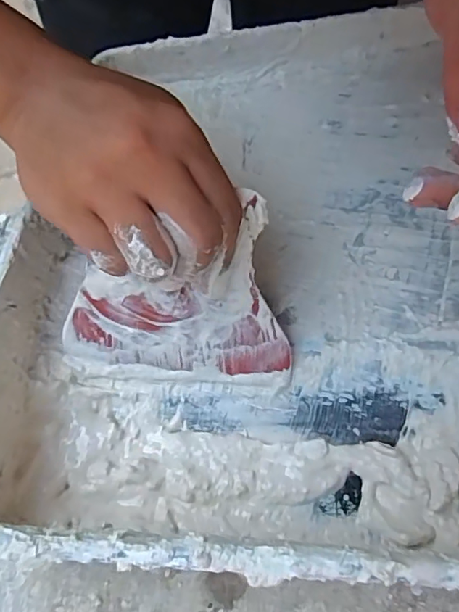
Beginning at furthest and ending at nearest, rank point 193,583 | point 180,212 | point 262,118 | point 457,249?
point 262,118
point 457,249
point 193,583
point 180,212

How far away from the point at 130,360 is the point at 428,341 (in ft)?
0.522

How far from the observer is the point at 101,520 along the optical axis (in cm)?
26.1

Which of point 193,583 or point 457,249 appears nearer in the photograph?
point 193,583

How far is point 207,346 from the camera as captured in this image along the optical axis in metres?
0.275

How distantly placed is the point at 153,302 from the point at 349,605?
0.574 feet

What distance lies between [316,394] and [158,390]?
0.087 metres

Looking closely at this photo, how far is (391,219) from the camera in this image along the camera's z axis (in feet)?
0.995

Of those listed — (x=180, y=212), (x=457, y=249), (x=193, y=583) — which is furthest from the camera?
(x=457, y=249)

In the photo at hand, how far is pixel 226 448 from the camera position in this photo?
0.898 feet

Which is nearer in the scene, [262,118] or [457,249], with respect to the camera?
[457,249]

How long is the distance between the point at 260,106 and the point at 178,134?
0.629 feet

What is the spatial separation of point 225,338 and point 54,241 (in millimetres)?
128

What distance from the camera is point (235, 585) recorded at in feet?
0.818

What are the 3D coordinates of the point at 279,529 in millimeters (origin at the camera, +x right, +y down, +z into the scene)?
(26, 111, 253)

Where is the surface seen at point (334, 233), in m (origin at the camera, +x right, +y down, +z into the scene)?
(0.064, -0.042, 0.308)

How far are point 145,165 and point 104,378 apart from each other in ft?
0.441

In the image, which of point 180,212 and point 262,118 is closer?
point 180,212

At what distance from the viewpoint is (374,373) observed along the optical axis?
26.8cm

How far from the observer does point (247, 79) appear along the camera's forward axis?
0.397m

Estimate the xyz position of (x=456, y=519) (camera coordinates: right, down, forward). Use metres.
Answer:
(0.108, 0.101, 0.236)

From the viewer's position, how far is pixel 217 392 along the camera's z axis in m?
0.285

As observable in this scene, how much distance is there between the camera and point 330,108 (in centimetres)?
35.9
